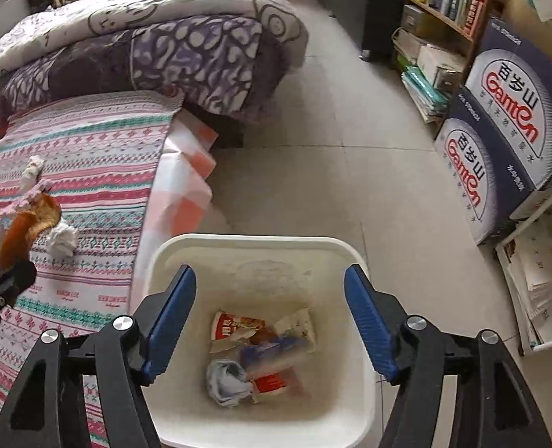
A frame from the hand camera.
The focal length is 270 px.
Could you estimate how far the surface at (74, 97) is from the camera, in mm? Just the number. 458
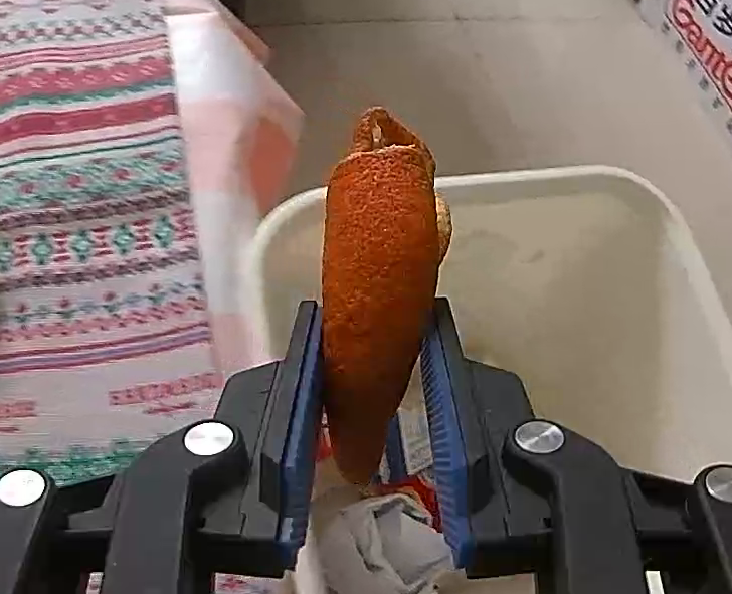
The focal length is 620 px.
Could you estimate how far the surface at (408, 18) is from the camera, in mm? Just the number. 721
